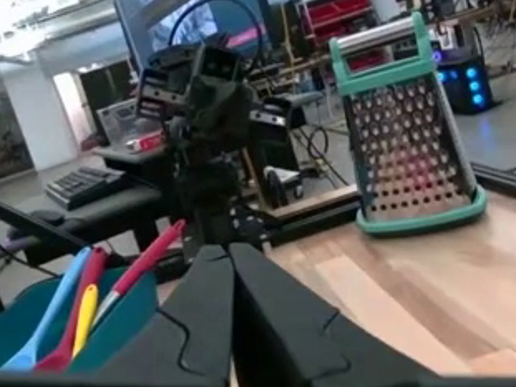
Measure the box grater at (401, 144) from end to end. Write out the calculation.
Actual span ≈ 25.0 cm
Edges: (366, 32), (428, 229)
Span in the image = sqrt((428 - 366)^2 + (229 - 32)^2) = 207 px
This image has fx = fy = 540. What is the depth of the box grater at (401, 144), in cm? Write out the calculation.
Distance from the camera = focal length * actual span / span in the image = 540 * 25.0 / 207 = 65.2 cm
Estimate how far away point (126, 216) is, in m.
1.09
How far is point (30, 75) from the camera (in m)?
5.11
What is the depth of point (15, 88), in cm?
511.4
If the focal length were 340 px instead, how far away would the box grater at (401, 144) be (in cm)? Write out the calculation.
Distance from the camera = focal length * actual span / span in the image = 340 * 25.0 / 207 = 41.1 cm
